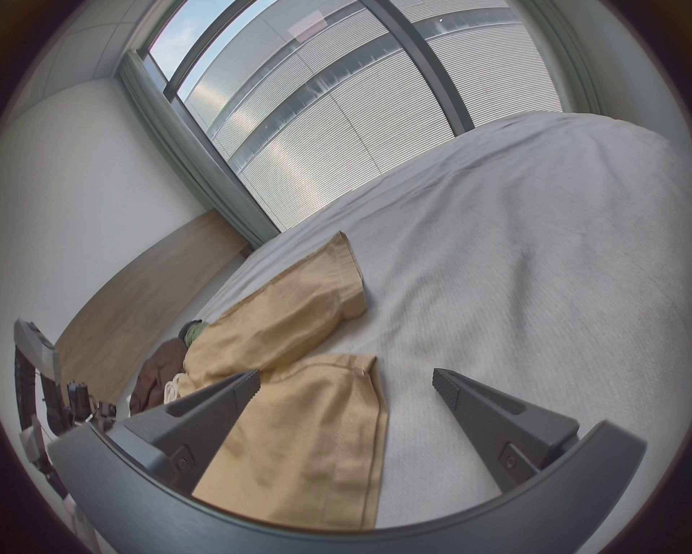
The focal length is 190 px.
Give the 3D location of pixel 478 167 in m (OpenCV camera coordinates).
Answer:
(0.251, -0.206, 0.274)

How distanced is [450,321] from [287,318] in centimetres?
14.9

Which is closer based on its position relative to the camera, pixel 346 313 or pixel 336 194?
pixel 346 313

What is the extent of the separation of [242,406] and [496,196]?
30.5cm

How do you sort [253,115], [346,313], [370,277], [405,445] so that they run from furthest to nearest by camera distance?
1. [253,115]
2. [370,277]
3. [346,313]
4. [405,445]

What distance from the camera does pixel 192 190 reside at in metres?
1.084

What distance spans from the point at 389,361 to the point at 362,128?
46.75 inches

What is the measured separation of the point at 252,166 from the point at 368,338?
1.419 m

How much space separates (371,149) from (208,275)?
124.6 cm

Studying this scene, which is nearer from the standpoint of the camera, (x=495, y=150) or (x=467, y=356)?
(x=467, y=356)

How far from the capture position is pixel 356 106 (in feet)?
2.677

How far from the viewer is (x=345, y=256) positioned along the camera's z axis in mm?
292

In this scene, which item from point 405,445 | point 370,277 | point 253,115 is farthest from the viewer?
point 253,115

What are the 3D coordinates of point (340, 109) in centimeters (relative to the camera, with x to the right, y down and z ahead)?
(-3.0, -95.0, 83.6)

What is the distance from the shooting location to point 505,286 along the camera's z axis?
0.342 feet

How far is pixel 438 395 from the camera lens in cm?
8.4

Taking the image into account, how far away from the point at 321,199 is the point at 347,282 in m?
1.121

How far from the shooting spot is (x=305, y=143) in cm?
97.4

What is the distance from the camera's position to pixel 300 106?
0.862m

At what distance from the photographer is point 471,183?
9.61 inches

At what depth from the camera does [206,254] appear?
104.2 centimetres

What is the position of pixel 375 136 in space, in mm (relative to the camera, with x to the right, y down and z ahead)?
(173, -803, 904)
